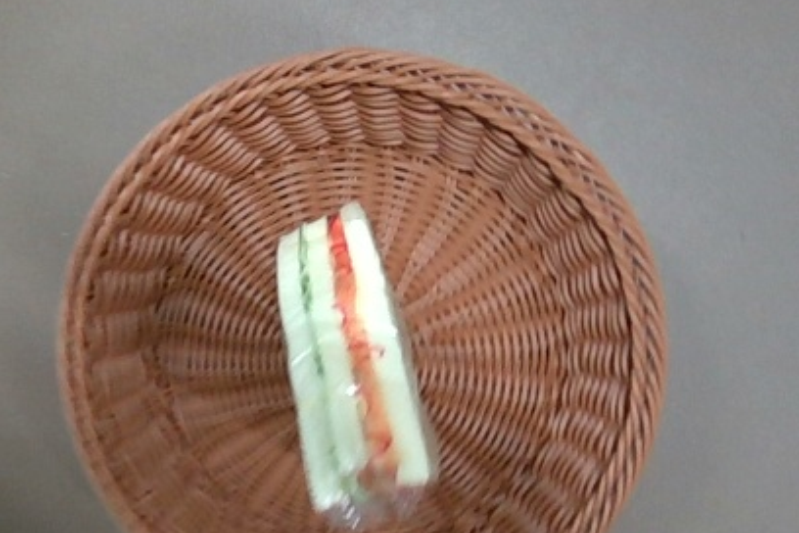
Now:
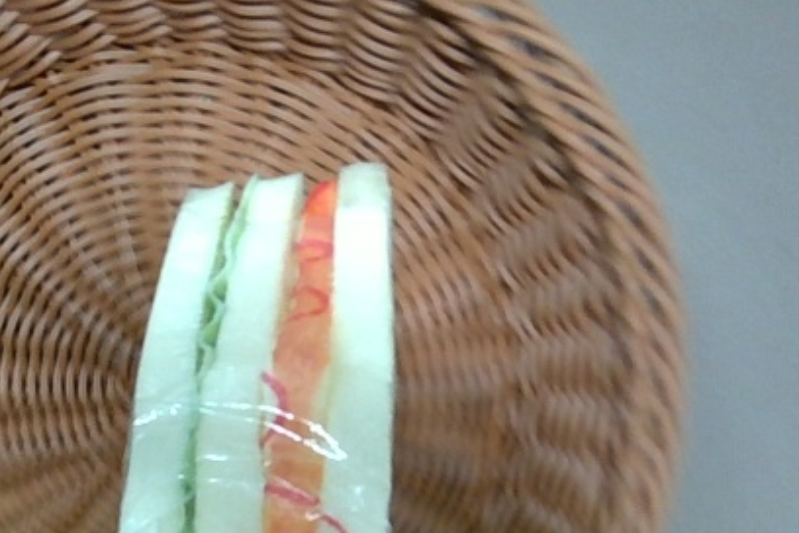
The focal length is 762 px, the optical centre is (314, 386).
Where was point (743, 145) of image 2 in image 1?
[704, 170]
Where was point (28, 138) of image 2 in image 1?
[244, 211]
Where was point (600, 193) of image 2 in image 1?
[602, 224]
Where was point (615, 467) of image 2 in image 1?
[627, 384]
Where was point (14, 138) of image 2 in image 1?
[236, 212]
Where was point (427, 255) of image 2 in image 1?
[500, 263]
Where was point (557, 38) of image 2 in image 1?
[570, 137]
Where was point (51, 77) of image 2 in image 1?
[257, 173]
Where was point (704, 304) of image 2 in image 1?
[687, 276]
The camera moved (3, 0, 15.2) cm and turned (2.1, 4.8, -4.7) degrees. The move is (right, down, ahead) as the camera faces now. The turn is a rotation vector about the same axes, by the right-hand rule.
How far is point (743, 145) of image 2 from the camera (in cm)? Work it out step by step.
In image 1: (704, 170)
Lens distortion: small
With the camera's turn undone = (704, 170) rotated by (-2.1, -4.8, 4.7) degrees = (638, 236)
Shift in x = 638 − 743 = -105 px
Pixels from centre = 638 − 314 = 324 px
Depth = (focal length × move right − pixels from centre × move ahead) ÷ shift = (762 × 3 − 324 × 15.2) ÷ (-105) = (2286 − 4924.8) ÷ (-105) = -2638.8 ÷ (-105) = 25.1 cm
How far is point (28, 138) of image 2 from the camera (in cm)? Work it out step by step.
In image 1: (244, 211)
Lens distortion: small
With the camera's turn undone = (244, 211) rotated by (-2.1, -4.8, 4.7) degrees = (193, 231)
Shift in x = 193 − 28 = 165 px
Pixels from centre = 193 − 314 = -121 px
Depth = (focal length × move right − pixels from centre × move ahead) ÷ shift = (762 × 3 − (-121) × 15.2) ÷ 165 = (2286 − (-1839.2)) ÷ 165 = 4125.2 ÷ 165 = 25.0 cm
